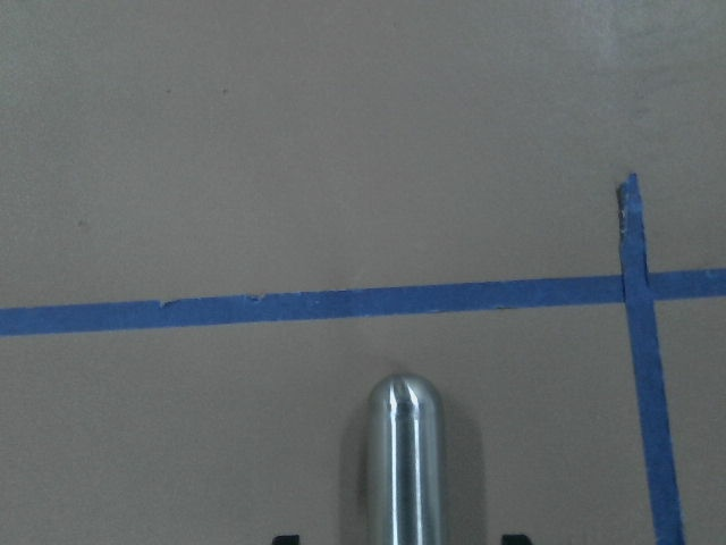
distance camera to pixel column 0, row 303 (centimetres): 18.7
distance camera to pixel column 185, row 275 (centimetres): 18.8
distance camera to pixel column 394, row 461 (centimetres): 17.3
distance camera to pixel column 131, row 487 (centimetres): 17.9
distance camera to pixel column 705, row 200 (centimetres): 19.0
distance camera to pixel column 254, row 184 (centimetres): 19.2
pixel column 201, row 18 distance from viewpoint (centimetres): 20.0
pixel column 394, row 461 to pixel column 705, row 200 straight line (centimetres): 14.5
